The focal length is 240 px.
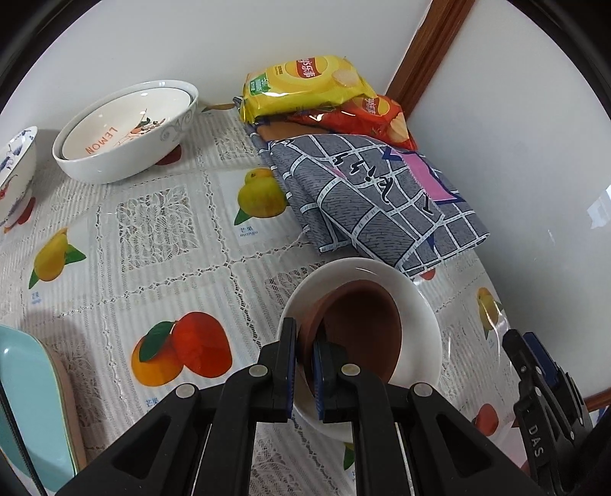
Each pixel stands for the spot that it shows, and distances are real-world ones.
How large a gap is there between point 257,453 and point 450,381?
20.5 centimetres

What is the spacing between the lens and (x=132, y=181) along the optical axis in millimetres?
201

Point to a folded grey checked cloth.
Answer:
[374,202]

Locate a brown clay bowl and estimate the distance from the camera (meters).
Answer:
(359,332), 0.128 meters

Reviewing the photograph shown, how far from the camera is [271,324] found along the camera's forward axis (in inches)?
7.16

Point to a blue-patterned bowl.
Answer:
[15,171]

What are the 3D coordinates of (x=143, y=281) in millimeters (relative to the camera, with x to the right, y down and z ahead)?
(-133, 13, 166)

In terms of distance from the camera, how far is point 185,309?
16.8 centimetres

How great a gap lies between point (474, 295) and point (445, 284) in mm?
68

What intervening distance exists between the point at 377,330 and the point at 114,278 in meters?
0.21

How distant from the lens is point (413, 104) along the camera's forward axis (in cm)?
40.6

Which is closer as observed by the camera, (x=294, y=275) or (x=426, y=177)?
(x=294, y=275)

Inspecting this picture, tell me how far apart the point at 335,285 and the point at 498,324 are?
0.30 m

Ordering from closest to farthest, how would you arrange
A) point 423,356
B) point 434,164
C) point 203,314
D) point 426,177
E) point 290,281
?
point 423,356 < point 203,314 < point 290,281 < point 426,177 < point 434,164

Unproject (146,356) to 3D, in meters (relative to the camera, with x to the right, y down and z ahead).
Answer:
(-0.118, 0.069, 0.142)

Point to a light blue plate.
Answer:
(30, 411)

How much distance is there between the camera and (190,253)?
0.19 metres

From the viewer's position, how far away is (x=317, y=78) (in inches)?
9.44

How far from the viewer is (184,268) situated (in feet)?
0.60

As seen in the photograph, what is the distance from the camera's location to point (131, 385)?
0.416ft

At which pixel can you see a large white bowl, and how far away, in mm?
(126, 126), 221 mm

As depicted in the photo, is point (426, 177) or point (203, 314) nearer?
point (203, 314)
